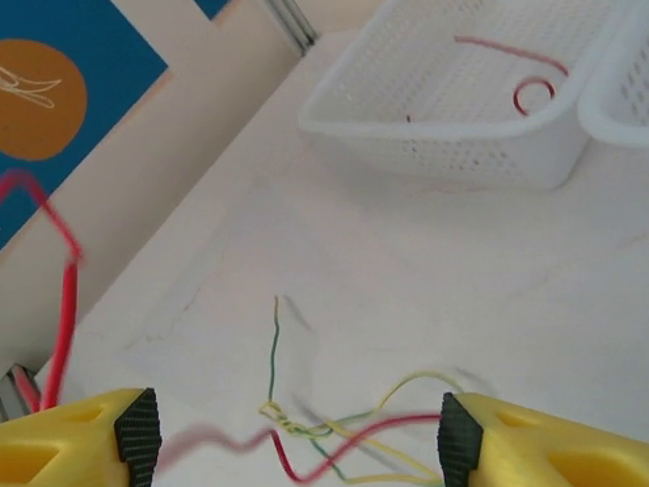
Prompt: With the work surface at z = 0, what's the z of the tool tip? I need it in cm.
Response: I'd estimate 24.7 centimetres.

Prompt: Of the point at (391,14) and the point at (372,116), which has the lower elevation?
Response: It's the point at (372,116).

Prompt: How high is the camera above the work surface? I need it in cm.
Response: The camera is at 32.1 centimetres.

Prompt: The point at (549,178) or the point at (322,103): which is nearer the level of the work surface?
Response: It's the point at (549,178).

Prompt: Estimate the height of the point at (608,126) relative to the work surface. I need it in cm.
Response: Its height is 10.4 centimetres.

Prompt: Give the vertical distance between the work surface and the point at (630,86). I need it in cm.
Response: It's 8.6 centimetres up.

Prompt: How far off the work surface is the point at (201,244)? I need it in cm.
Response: Its height is 0.0 centimetres.

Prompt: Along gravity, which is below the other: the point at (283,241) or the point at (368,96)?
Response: The point at (283,241) is lower.

